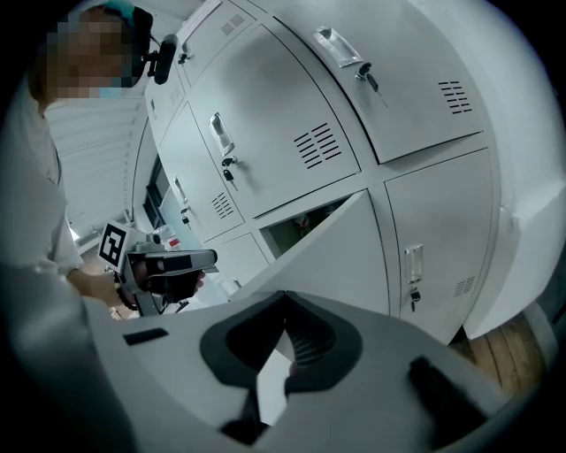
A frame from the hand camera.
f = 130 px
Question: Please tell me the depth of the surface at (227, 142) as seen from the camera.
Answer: 267 millimetres.

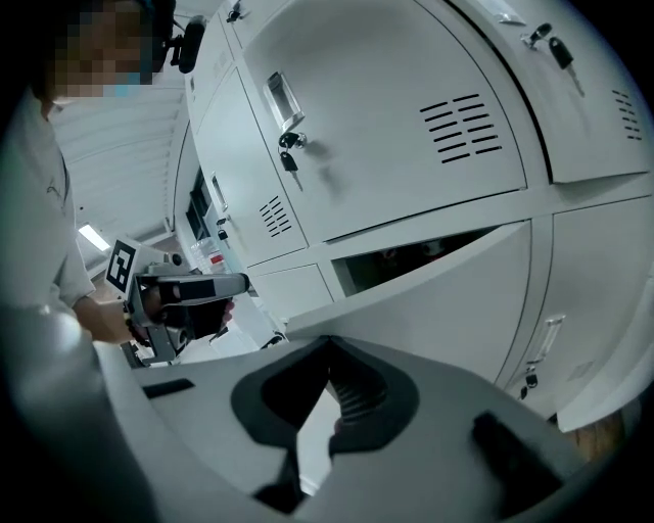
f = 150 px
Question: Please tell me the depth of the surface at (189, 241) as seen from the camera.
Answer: 2656 millimetres.

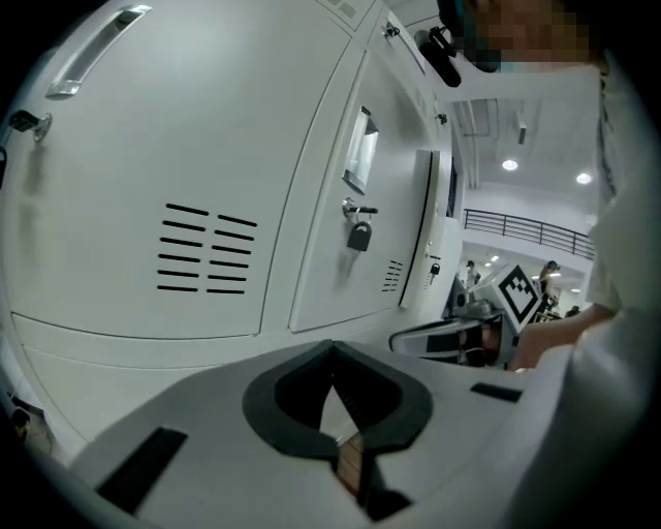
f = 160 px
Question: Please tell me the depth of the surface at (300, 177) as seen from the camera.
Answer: 126 millimetres.

